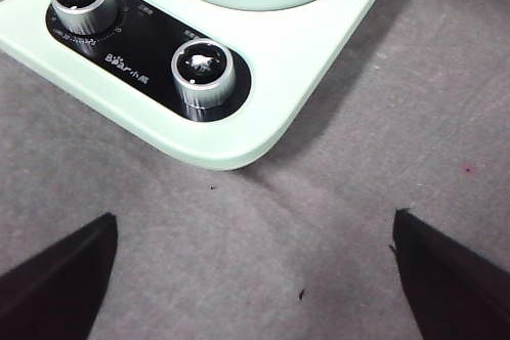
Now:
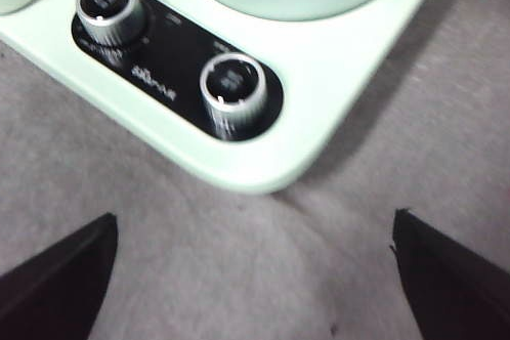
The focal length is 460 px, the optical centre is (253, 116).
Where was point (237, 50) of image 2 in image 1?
[206, 37]
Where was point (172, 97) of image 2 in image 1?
[145, 82]
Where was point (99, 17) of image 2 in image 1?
[73, 7]
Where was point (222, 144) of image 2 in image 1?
[193, 125]
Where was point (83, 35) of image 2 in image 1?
[57, 25]
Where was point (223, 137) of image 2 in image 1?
[194, 118]
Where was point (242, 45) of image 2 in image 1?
[211, 33]
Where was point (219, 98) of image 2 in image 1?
[190, 81]
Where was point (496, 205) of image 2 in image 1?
[450, 179]
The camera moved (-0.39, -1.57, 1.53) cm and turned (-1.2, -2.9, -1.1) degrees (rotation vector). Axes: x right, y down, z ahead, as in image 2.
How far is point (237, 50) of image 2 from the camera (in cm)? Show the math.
In image 1: (206, 37)
Lens distortion: small
Corrected for the turn = (206, 37) rotated by (1.2, 2.9, 1.1) degrees = (231, 27)
Shift in y = 27 − 50 = -23 px
Pixels from centre = 27 − 116 = -89 px
Depth = (focal length × move down − pixels from centre × move ahead) / shift = (460 × (-1.57) − (-89) × 1.53) / (-23) = (-722.2 − (-136.17)) / (-23) = -586.03 / (-23) = 25.5 cm
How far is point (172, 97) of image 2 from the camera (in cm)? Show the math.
In image 1: (145, 82)
Lens distortion: small
Corrected for the turn = (145, 82) rotated by (1.2, 2.9, 1.1) degrees = (170, 71)
Shift in y = 71 − 97 = -26 px
Pixels from centre = 71 − 116 = -45 px
Depth = (focal length × move down − pixels from centre × move ahead) / shift = (460 × (-1.57) − (-45) × 1.53) / (-26) = (-722.2 − (-68.85)) / (-26) = -653.35 / (-26) = 25.1 cm
